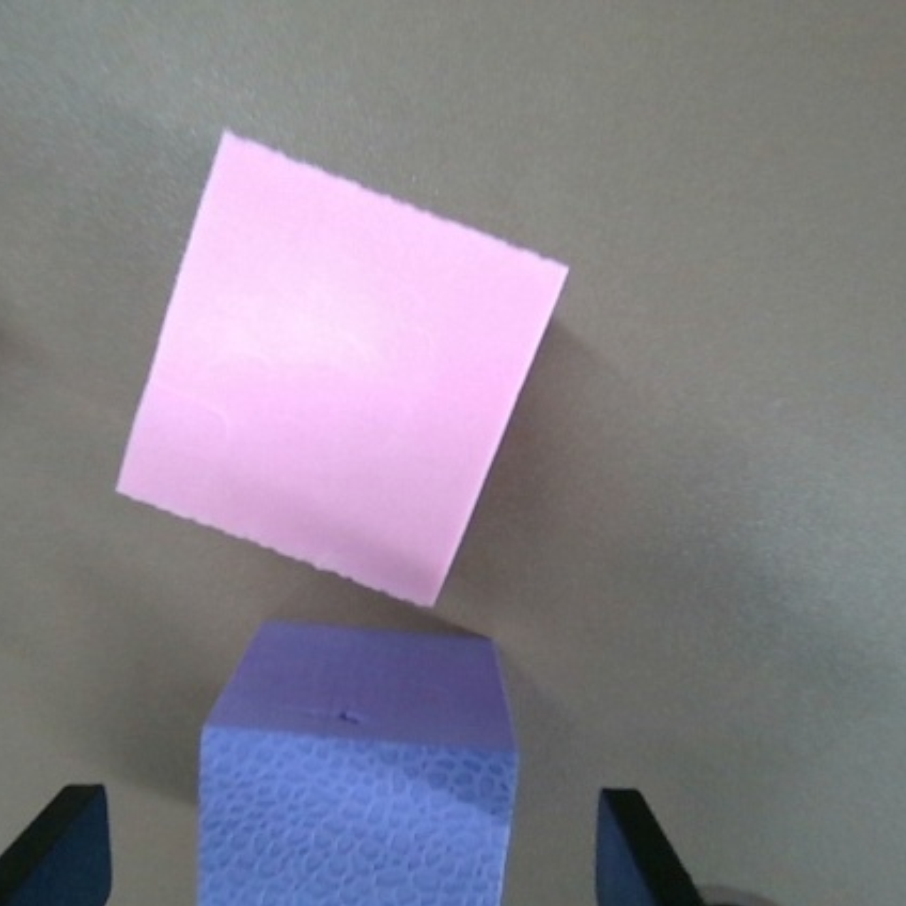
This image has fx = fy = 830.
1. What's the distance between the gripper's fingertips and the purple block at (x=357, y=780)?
Around 0.016 m, I'd say.
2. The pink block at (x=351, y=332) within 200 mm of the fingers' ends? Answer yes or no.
yes
